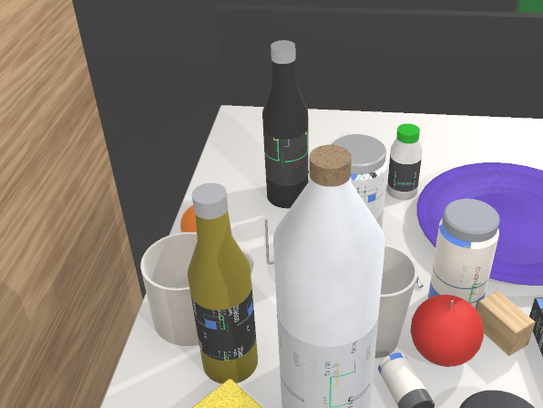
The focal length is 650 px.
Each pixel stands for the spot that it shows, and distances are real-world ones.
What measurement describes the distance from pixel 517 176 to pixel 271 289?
40.4cm

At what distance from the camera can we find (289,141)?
2.757 ft

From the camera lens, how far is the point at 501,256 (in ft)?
2.666

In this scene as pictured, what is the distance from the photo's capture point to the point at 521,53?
1.076 meters

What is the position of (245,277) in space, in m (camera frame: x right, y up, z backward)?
(-0.024, -0.068, -0.612)

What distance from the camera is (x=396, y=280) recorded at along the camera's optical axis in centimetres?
69.6

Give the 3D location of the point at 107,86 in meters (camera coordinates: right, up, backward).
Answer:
(-0.627, 0.451, -2.511)

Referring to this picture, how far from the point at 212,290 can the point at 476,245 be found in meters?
0.274

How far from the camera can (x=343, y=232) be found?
472 millimetres

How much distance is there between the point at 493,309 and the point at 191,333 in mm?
329

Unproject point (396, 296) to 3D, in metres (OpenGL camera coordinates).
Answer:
(0.122, -0.090, -0.630)

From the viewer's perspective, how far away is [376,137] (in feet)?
3.419

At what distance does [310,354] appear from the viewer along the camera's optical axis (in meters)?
0.537

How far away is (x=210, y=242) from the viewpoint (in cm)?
58.1

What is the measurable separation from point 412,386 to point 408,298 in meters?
0.085

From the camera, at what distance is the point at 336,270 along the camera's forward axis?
476mm
